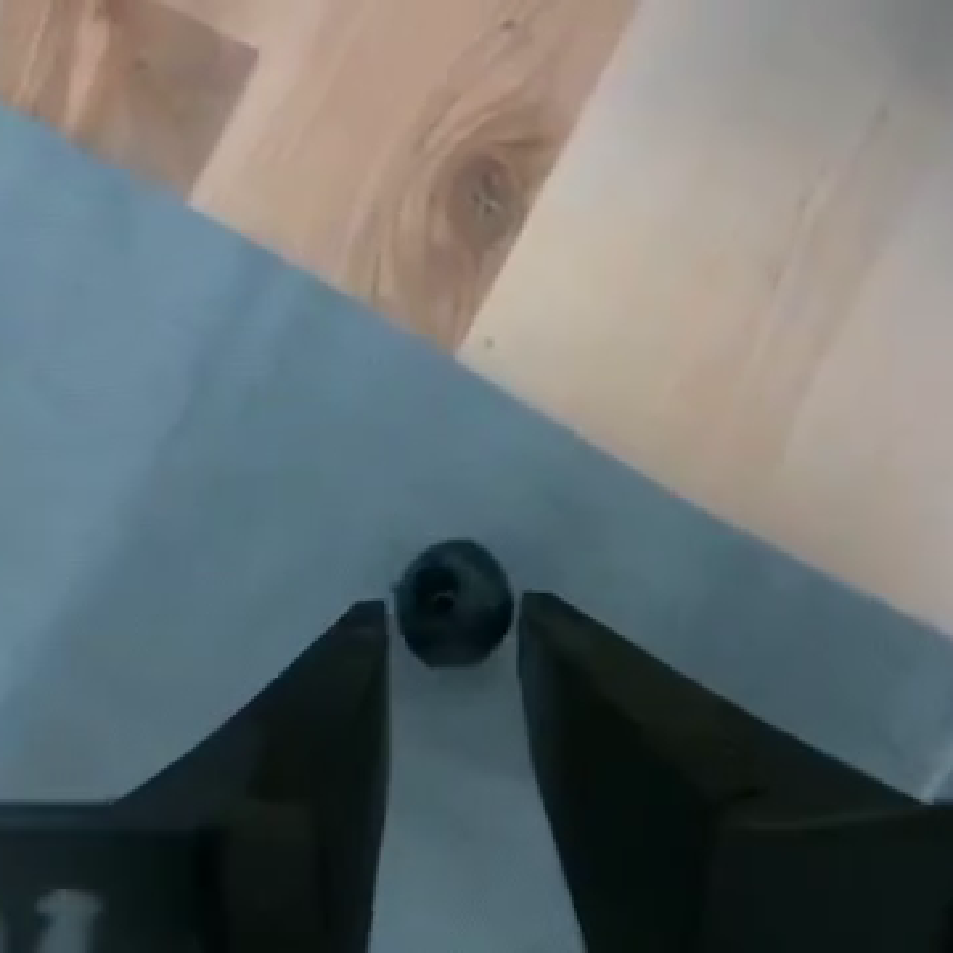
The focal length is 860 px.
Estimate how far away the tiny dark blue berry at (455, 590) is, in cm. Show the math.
True span: about 1.6 cm
Edge pixels: (455, 541), (455, 665)
Apparent span = 665 - 541 = 124 px
Depth = focal length * true span / apparent span = 860 * 1.6 / 124 = 11.1 cm
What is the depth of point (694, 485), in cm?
11.7
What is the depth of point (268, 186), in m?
0.122
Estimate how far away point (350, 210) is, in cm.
12.1
